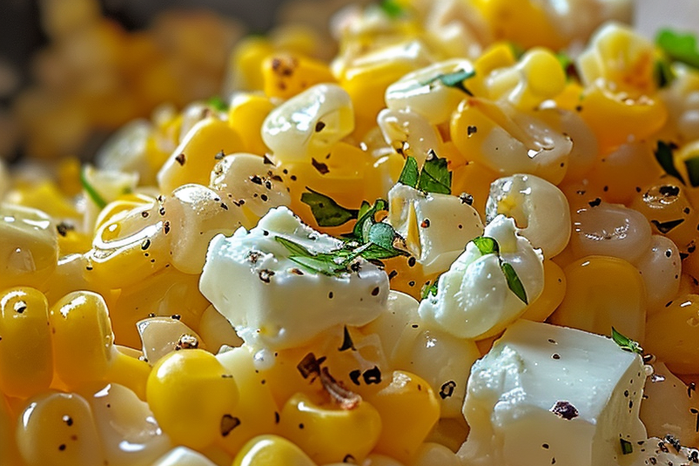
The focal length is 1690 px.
nearer item, the white cheese chunk located at (553, 412) vs the surface at (617, 150):
white cheese chunk located at (553, 412)
the surface at (670, 267) to the white cheese chunk located at (553, 412) straight line (mm):
25
camera depth of the surface at (670, 267) (mm):
165
sensor-to-surface at (632, 299) distance (mm):
161
the surface at (399, 116) distance to camera (mm):
167
